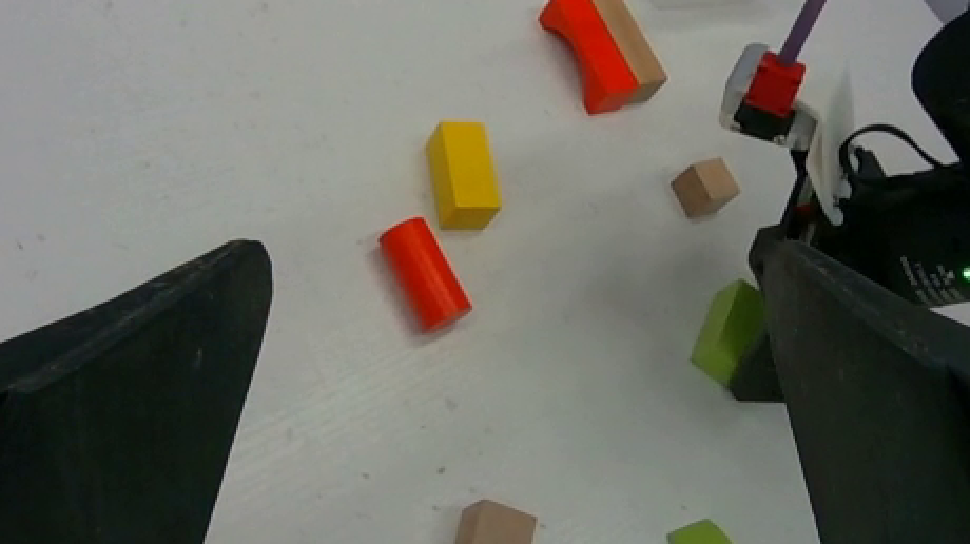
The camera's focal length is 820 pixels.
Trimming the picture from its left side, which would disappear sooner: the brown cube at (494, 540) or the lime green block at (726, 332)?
the brown cube
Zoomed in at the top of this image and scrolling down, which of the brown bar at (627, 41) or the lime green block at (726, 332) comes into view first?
the brown bar
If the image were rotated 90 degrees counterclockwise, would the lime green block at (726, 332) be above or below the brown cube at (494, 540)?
above
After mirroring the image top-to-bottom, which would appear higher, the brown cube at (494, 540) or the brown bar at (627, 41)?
the brown cube
